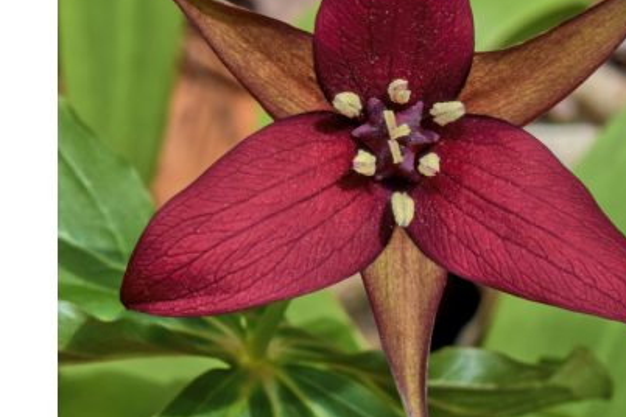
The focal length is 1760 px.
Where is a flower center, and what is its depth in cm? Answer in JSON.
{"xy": [396, 140], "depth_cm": 19.0}
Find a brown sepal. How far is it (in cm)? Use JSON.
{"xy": [408, 325], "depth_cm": 18.7}
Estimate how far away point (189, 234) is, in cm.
17.9
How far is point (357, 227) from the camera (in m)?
0.189
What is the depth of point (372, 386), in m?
0.233
